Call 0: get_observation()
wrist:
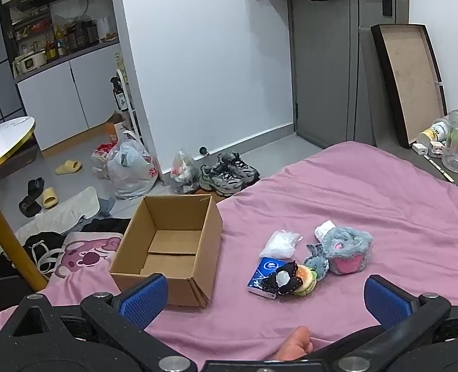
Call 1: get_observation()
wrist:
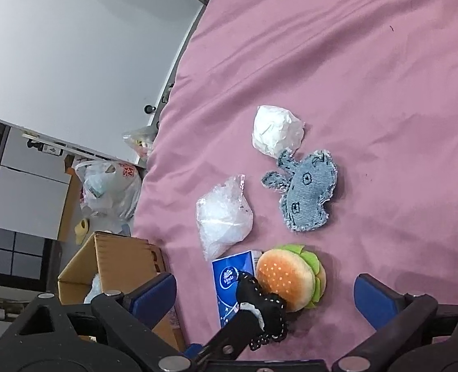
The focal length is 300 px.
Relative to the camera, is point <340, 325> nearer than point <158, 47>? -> yes
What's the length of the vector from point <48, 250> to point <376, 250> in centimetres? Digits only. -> 311.7
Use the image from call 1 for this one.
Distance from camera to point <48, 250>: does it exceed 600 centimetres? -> no
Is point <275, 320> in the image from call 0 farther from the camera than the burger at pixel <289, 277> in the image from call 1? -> yes
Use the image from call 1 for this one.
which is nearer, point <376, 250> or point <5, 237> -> point <376, 250>
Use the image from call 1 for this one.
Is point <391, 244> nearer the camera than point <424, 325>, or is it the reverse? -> point <424, 325>
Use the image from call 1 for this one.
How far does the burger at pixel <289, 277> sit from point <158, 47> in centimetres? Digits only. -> 139.0
